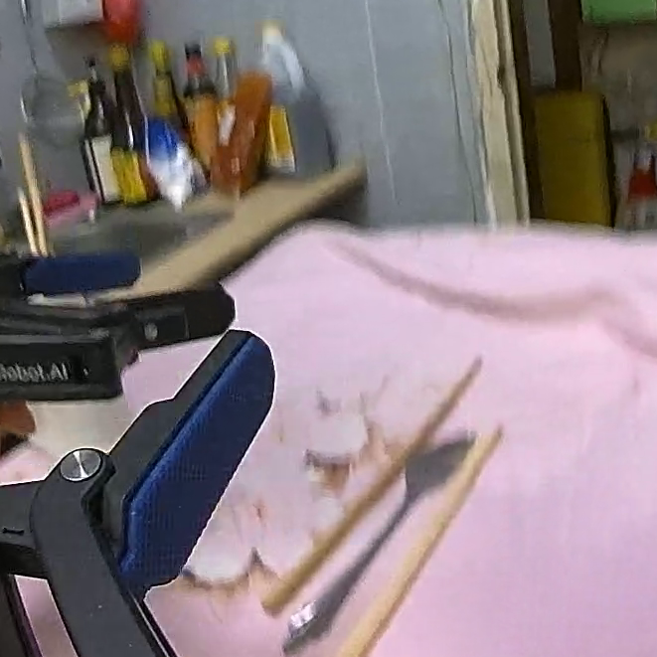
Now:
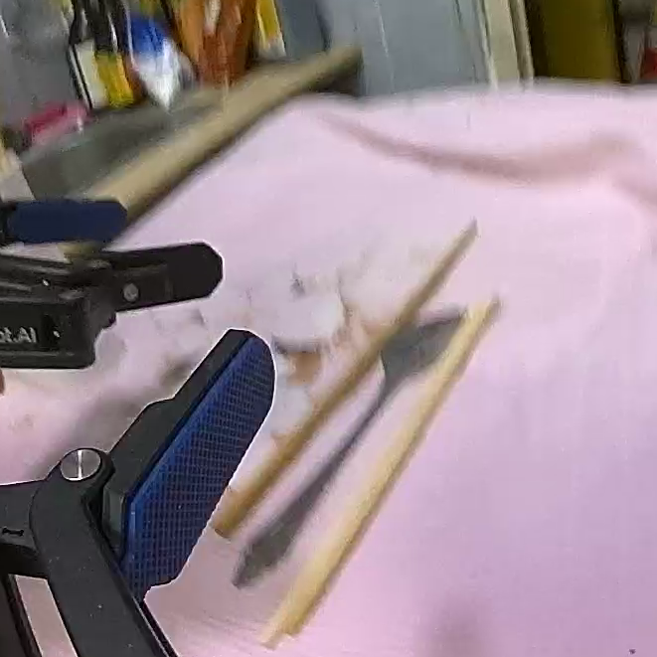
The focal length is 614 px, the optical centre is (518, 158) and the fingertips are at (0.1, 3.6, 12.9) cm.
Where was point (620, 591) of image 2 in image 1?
out of view
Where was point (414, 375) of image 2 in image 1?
[432, 489]
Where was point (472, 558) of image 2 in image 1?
[482, 634]
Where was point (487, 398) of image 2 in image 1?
[493, 509]
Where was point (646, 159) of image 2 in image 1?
[630, 306]
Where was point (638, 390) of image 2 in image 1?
[618, 503]
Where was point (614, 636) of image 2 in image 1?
out of view
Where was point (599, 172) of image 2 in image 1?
[589, 316]
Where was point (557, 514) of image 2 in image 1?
[551, 600]
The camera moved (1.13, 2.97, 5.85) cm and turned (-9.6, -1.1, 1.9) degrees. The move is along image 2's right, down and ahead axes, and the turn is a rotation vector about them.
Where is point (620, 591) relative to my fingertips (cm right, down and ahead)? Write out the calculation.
Match in image 1: out of view, so can't triangulate
Depth ~ 15.0 cm
Right of the camera ~ 3.1 cm
Down from the camera ~ 13.1 cm
From the fingertips = (right, down, depth) - fingertips = (3.1, 13.1, 15.0) - (0.1, 3.6, 12.9) = (3.0, 9.5, 2.1) cm
Between the fingers? no
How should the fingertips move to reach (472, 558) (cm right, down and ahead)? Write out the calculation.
Match in image 1: (482, 634)
Lens distortion: too large to triangulate
Depth ~ 17.2 cm
Right of the camera ~ -1.5 cm
Down from the camera ~ 13.3 cm
From the fingertips = (right, down, depth) - fingertips = (-1.5, 13.3, 17.2) - (0.1, 3.6, 12.9) = (-1.6, 9.7, 4.3) cm
Between the fingers? no
